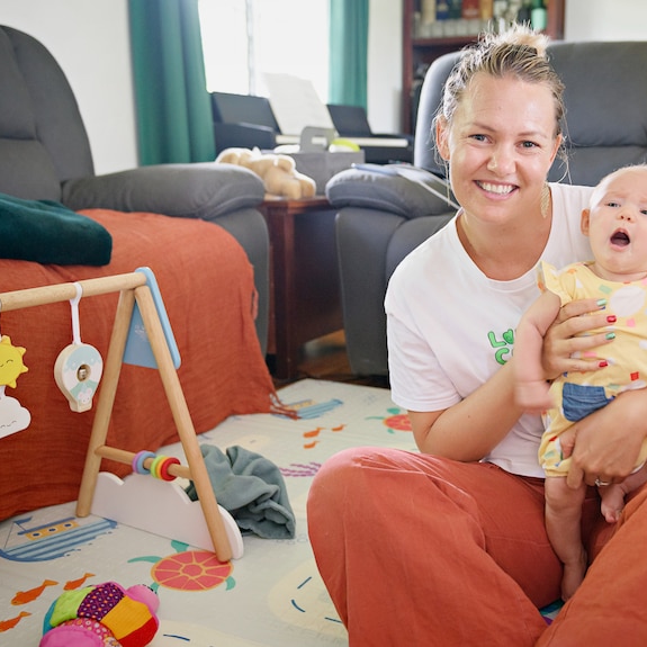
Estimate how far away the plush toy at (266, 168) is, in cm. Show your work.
Edges: (216, 162), (315, 182)
Physical size: about 32.8 cm
Size in the image = sqrt((315 - 216)^2 + (182 - 162)^2) = 101 px
Focal length: about 800 px
Depth = focal length * physical size / size in the image = 800 * 32.8 / 101 = 259.8 cm
